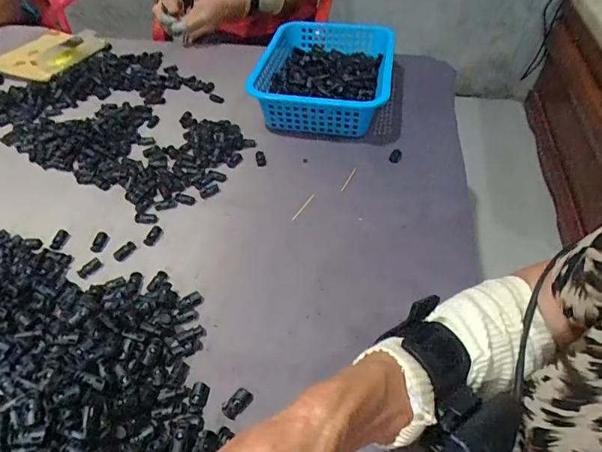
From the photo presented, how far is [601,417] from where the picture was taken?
25.7 cm

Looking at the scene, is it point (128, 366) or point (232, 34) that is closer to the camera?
point (128, 366)

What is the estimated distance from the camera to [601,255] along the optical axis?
0.241m

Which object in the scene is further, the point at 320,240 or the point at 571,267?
the point at 320,240

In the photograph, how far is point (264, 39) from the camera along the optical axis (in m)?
1.016

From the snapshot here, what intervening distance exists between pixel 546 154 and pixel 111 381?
1.664 metres

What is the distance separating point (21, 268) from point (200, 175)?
251 millimetres

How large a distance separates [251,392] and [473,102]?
1.760 m

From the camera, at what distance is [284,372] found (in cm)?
41.5

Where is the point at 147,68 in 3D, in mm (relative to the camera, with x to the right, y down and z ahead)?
(-308, -316, 849)

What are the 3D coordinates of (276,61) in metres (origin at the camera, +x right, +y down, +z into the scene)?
(-0.044, -0.297, 0.764)

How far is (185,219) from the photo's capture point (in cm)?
55.6

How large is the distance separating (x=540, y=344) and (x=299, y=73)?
548 millimetres

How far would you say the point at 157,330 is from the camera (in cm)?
42.3

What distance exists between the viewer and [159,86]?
0.793 meters

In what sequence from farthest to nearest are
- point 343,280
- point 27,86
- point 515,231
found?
point 515,231
point 27,86
point 343,280

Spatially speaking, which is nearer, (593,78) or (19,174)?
(19,174)

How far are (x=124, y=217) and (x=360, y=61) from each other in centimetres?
51.9

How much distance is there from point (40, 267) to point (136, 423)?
24.3 cm

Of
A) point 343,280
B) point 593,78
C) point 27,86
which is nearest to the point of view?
point 343,280

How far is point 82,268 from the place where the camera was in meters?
0.498

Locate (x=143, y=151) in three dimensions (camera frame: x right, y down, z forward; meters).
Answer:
(-0.244, -0.115, 0.657)

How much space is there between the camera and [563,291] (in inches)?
10.46
